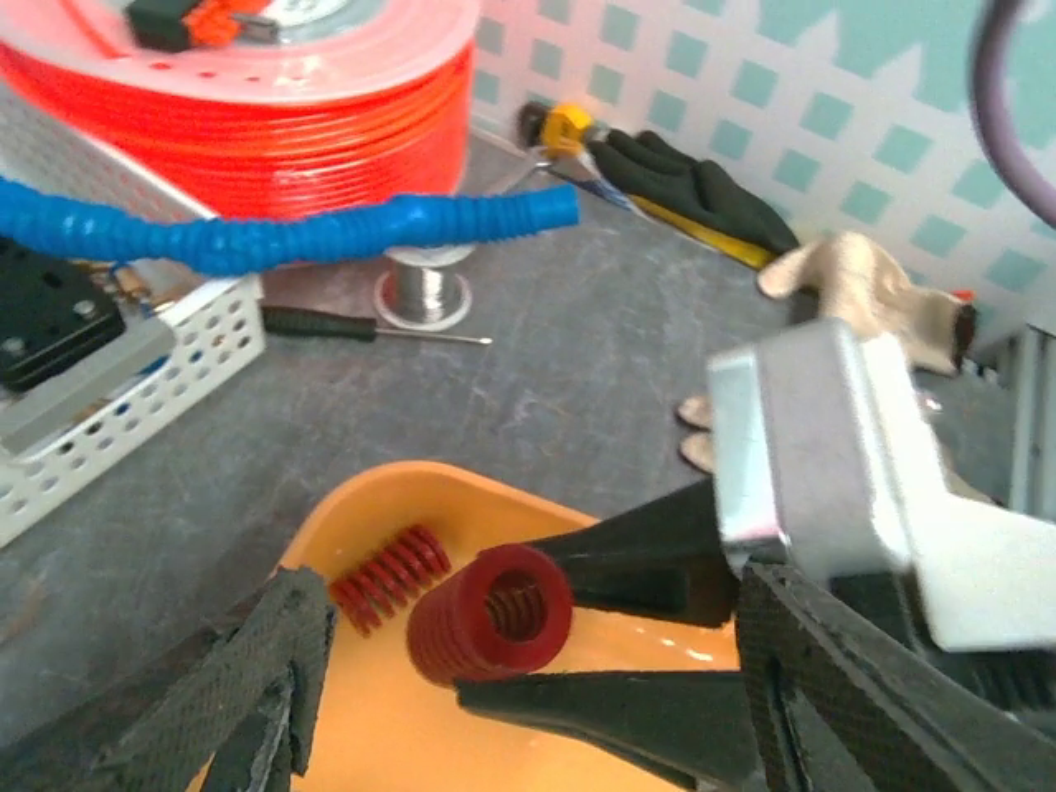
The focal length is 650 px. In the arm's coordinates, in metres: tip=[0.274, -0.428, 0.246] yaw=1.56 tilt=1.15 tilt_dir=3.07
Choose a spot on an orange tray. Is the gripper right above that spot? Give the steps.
Orange tray: at (393, 733)
Going straight down, the gripper lands at: (508, 734)
Gap right in the image ≈ -0.040 m
Gap up in the image ≈ 0.035 m
Image right, in the arm's axes = (cos(yaw), sin(yaw)) = (cos(1.56), sin(1.56)) = (0.011, 1.000)
Image up, in the arm's axes = (-sin(yaw), cos(yaw)) = (-1.000, 0.011)
Move = gap right · image right + gap up · image up = -0.040 · (0.011, 1.000) + 0.035 · (-1.000, 0.011) = (-0.035, -0.040) m
New position = tip + move = (0.274, -0.428) + (-0.035, -0.040) = (0.239, -0.468) m
Length of the move = √((-0.035)² + (-0.040)²) = 0.053 m
Lined up (within 0.02 m)? 0.053 ≥ 0.02, so no
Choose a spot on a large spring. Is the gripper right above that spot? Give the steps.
Large spring: at (492, 622)
Going straight down, the gripper lands at: (508, 734)
Gap right in the image ≈ -0.005 m
Gap up in the image ≈ 0.021 m
Image right, in the arm's axes = (cos(yaw), sin(yaw)) = (cos(1.56), sin(1.56)) = (0.011, 1.000)
Image up, in the arm's axes = (-sin(yaw), cos(yaw)) = (-1.000, 0.011)
Move = gap right · image right + gap up · image up = -0.005 · (0.011, 1.000) + 0.021 · (-1.000, 0.011) = (-0.021, -0.005) m
New position = tip + move = (0.274, -0.428) + (-0.021, -0.005) = (0.253, -0.433) m
Length of the move = √((-0.021)² + (-0.005)²) = 0.022 m
Lined up (within 0.02 m)? 0.022 ≥ 0.02, so no
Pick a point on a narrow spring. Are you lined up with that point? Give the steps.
Narrow spring: at (413, 561)
Going straight down, the gripper lands at: (508, 734)
Gap right in the image ≈ -0.039 m
Gap up in the image ≈ 0.103 m
Image right, in the arm's axes = (cos(yaw), sin(yaw)) = (cos(1.56), sin(1.56)) = (0.011, 1.000)
Image up, in the arm's axes = (-sin(yaw), cos(yaw)) = (-1.000, 0.011)
Move = gap right · image right + gap up · image up = -0.039 · (0.011, 1.000) + 0.103 · (-1.000, 0.011) = (-0.103, -0.038) m
New position = tip + move = (0.274, -0.428) + (-0.103, -0.038) = (0.171, -0.466) m
Length of the move = √((-0.103)² + (-0.038)²) = 0.110 m
Lined up (within 0.02 m)? 0.110 ≥ 0.02, so no
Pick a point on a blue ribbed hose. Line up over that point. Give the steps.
Blue ribbed hose: at (50, 223)
Going straight down, the gripper lands at: (508, 734)
Gap right in the image ≈ -0.220 m
Gap up in the image ≈ 0.220 m
Image right, in the arm's axes = (cos(yaw), sin(yaw)) = (cos(1.56), sin(1.56)) = (0.011, 1.000)
Image up, in the arm's axes = (-sin(yaw), cos(yaw)) = (-1.000, 0.011)
Move = gap right · image right + gap up · image up = -0.220 · (0.011, 1.000) + 0.220 · (-1.000, 0.011) = (-0.222, -0.218) m
New position = tip + move = (0.274, -0.428) + (-0.222, -0.218) = (0.052, -0.646) m
Length of the move = √((-0.222)² + (-0.218)²) = 0.311 m
Lined up before the move (within 0.02 m)? 0.311 ≥ 0.02, so no
